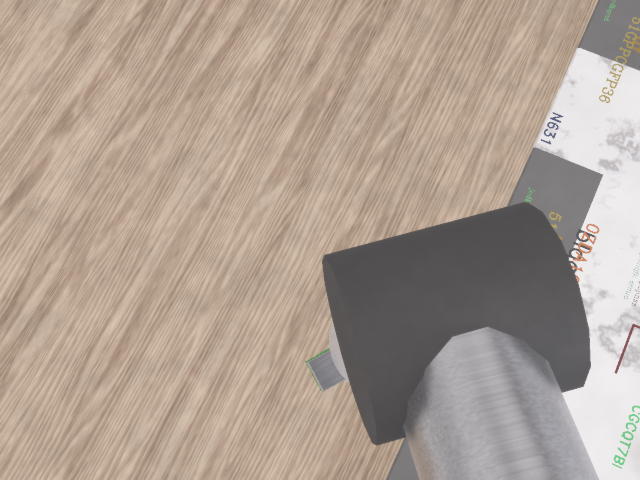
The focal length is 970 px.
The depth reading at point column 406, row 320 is 13.9 inches.
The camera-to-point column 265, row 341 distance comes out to 72.3 inches.
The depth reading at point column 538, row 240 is 14.4 inches.
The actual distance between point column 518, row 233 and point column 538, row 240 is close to 0.3 inches.
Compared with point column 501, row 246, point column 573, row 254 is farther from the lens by 21.7 inches.
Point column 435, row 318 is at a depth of 13.9 inches.
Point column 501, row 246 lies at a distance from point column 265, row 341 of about 58.8 inches.
